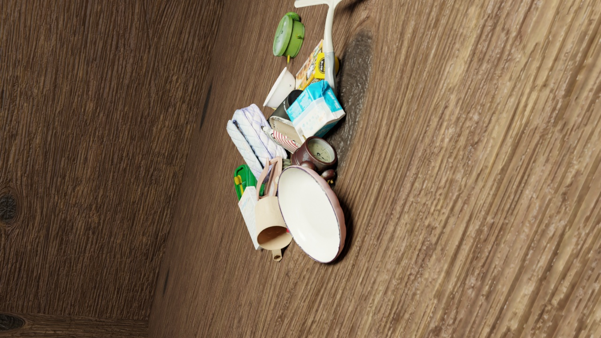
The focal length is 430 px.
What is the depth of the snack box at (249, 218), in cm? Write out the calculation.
Opposite edges: (250, 186), (256, 249)
Physical size across the line of sight ≈ 17.5 cm
Size in pixels = √((256 - 250)² + (249 - 186)²) = 63 px
Distance from the camera = focal length · physical size / size in pixels = 430 · 17.5 / 63 = 119.4 cm
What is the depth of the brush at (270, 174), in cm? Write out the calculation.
Opposite edges: (279, 156), (259, 199)
Physical size across the line of sight ≈ 11.7 cm
Size in pixels = √((279 - 259)² + (199 - 156)²) = 47 px
Distance from the camera = focal length · physical size / size in pixels = 430 · 11.7 / 47 = 107.0 cm
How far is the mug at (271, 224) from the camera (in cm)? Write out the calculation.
Opposite edges: (259, 199), (281, 258)
Physical size across the line of sight ≈ 15.4 cm
Size in pixels = √((281 - 259)² + (258 - 199)²) = 63 px
Distance from the camera = focal length · physical size / size in pixels = 430 · 15.4 / 63 = 105.1 cm
